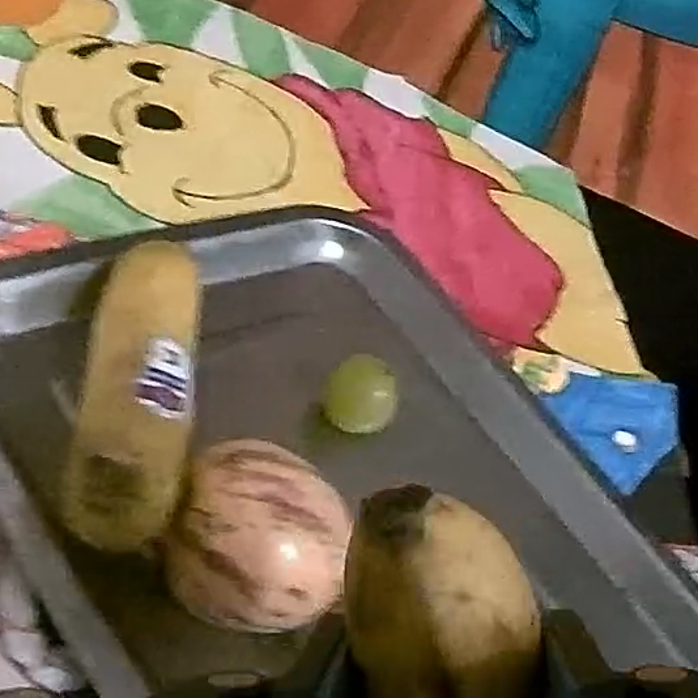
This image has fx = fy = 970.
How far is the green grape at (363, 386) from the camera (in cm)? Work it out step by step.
Real span ≈ 2.7 cm
Edges: (348, 434), (374, 357)
Span in the image = √((374 − 348)² + (434 − 357)²) = 81 px
Distance = focal length × real span / span in the image = 970 × 2.7 / 81 = 32.3 cm
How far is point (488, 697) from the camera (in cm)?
12.8
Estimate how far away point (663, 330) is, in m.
0.93
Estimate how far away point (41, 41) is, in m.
0.42
